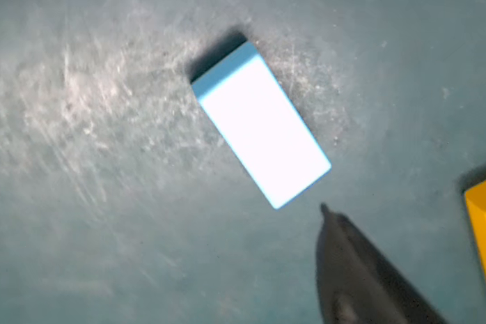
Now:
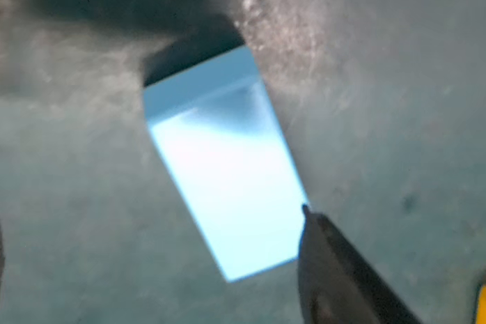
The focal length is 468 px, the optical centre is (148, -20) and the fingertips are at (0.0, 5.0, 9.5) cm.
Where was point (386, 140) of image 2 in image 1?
[358, 88]
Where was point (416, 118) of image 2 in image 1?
[372, 68]
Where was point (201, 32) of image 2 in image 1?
[218, 39]
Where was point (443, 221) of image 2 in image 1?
[417, 142]
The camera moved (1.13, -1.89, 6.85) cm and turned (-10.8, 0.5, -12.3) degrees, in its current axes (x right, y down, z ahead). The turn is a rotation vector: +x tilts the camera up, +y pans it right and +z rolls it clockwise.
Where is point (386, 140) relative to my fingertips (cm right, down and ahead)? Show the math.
In image 1: (358, 88)
Lens distortion: small
Corrected for the turn = (358, 88) rotated by (10.8, -0.5, 12.3) degrees = (329, 38)
Parallax in y = 38 - 140 = -102 px
Pixels from centre = 38 - (-20) = 58 px
Depth = (focal length · move down - pixels from centre · move ahead) / parallax = (468 · (-1.89) - 58 · 6.85) / (-102) = (-884.52 - 397.3) / (-102) = -1281.82 / (-102) = 12.6 cm
Right of the camera ≈ 6.4 cm
Down from the camera ≈ 4.0 cm
From the fingertips = (right, down, depth) - fingertips = (6.4, 4.0, 12.6) - (0.0, 5.0, 9.5) = (6.4, -1.0, 3.1) cm
Would the fingertips close on that exact spot? no
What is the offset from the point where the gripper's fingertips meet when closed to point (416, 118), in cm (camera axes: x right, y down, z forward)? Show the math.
In image 1: (372, 68)
Lens distortion: small
Corrected for the turn = (372, 68) rotated by (10.8, -0.5, 12.3) degrees = (347, 23)
Parallax in y = 23 - 118 = -95 px
Pixels from centre = 23 - (-20) = 43 px
Depth = (focal length · move down - pixels from centre · move ahead) / parallax = (468 · (-1.89) - 43 · 6.85) / (-95) = (-884.52 - 294.55) / (-95) = -1179.07 / (-95) = 12.4 cm
Right of the camera ≈ 7.1 cm
Down from the camera ≈ 3.4 cm
From the fingertips = (right, down, depth) - fingertips = (7.1, 3.4, 12.4) - (0.0, 5.0, 9.5) = (7.1, -1.6, 2.9) cm
Would the fingertips close on that exact spot? no
